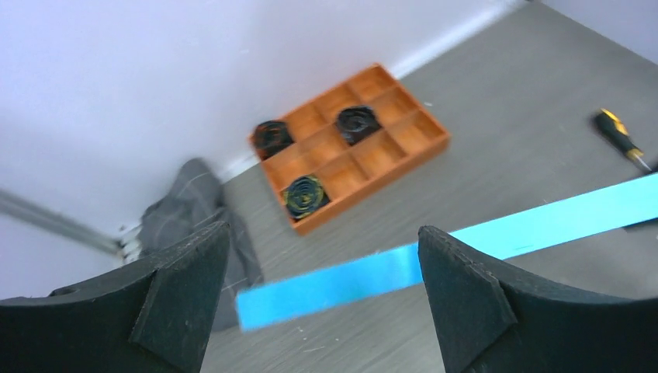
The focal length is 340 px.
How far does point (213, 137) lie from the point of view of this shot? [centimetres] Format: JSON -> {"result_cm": 70.9}
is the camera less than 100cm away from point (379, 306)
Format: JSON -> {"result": true}
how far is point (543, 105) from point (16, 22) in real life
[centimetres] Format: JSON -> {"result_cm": 87.7}
